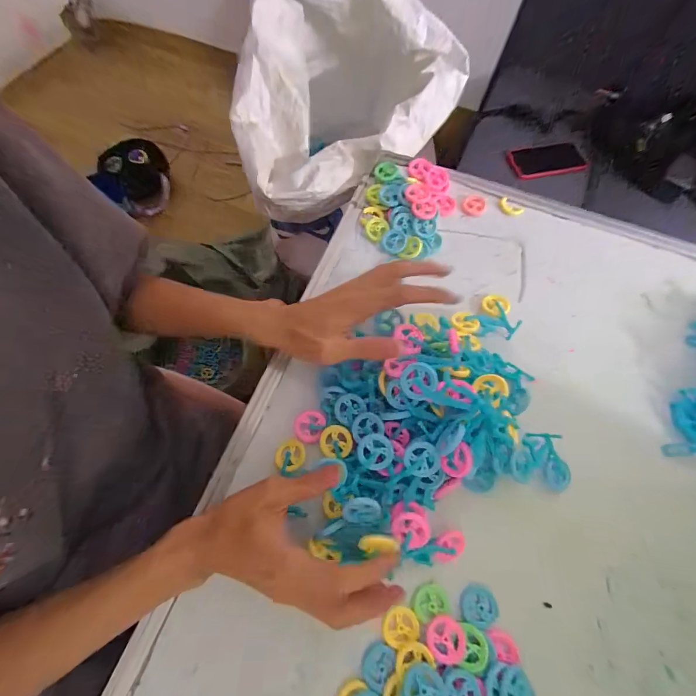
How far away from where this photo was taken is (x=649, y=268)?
0.406m

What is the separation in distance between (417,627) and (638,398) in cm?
31.1

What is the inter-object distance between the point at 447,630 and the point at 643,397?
0.297 metres

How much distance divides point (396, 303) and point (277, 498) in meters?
0.180

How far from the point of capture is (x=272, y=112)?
0.478 meters

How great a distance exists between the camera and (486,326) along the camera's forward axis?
36.1 centimetres

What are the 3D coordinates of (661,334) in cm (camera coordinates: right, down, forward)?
(34.3, -1.4, 36.8)

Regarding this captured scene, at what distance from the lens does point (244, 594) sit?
11.35 inches

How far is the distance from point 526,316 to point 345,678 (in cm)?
37.6

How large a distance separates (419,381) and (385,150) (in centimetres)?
35.0

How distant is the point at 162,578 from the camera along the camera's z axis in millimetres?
249

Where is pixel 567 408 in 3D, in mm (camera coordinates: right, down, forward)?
(230, 64, 354)

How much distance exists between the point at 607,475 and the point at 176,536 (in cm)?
39.8

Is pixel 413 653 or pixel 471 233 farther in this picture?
pixel 471 233

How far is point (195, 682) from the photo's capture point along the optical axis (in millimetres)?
263

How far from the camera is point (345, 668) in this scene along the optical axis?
27.0cm

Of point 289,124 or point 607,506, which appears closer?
point 607,506

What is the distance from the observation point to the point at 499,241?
16.26 inches

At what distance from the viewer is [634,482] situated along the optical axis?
33.2 centimetres

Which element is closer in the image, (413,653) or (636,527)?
(413,653)

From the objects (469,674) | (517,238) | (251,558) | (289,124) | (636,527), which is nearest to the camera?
(251,558)

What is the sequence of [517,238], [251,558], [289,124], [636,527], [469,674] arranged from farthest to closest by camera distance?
[289,124] > [517,238] > [636,527] > [469,674] > [251,558]

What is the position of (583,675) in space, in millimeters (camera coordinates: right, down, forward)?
(186, 258, 265)
